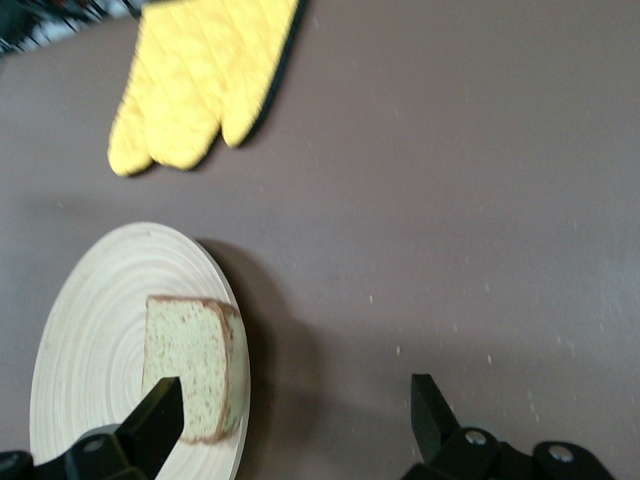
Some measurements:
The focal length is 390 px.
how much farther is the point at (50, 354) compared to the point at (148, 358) I'd say 2.8 inches.
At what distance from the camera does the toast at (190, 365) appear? Depth: 11.9 inches.
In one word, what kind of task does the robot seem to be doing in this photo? Grasping
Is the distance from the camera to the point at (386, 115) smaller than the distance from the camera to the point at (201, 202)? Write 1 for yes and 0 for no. 1
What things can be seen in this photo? There is a yellow oven mitt, a pale round plate with a slice of bread on it, black gripper fingers, a brownish-grey surface, and part of a dark object in the top left corner.
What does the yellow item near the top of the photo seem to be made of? It seems to be made of quilted fabric.
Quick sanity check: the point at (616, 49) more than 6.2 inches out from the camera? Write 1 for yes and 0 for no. 1
